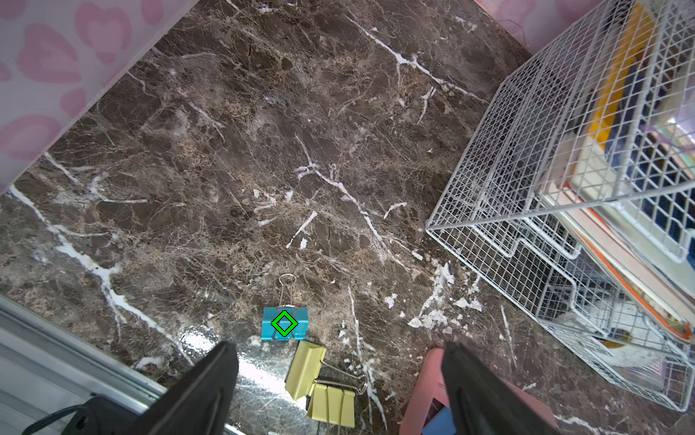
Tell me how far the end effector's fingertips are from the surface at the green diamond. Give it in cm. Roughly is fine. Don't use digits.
Nineteen centimetres.
